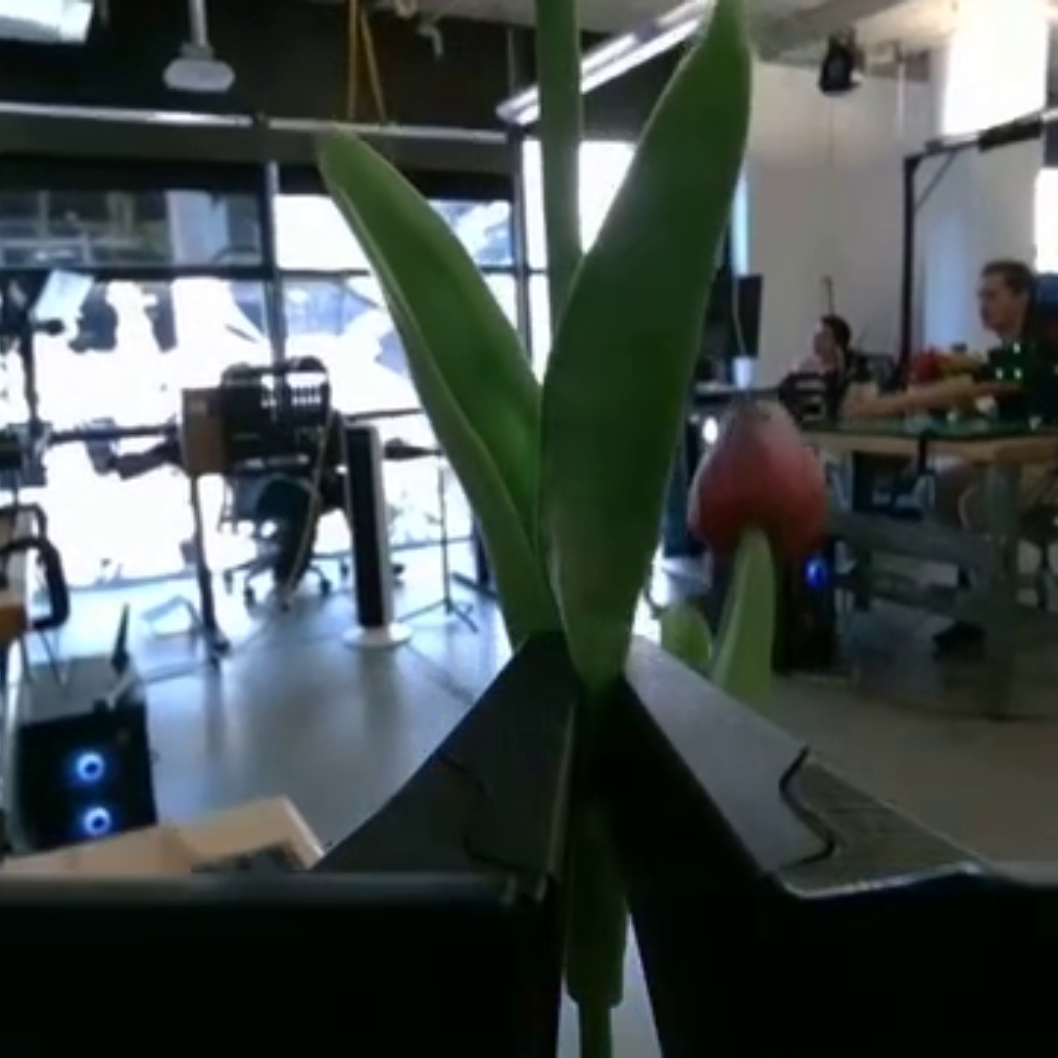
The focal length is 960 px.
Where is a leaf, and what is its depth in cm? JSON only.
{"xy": [627, 339], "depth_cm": 10.1}
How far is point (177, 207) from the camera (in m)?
4.451
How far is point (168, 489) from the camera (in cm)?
398.4
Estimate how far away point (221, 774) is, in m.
2.730
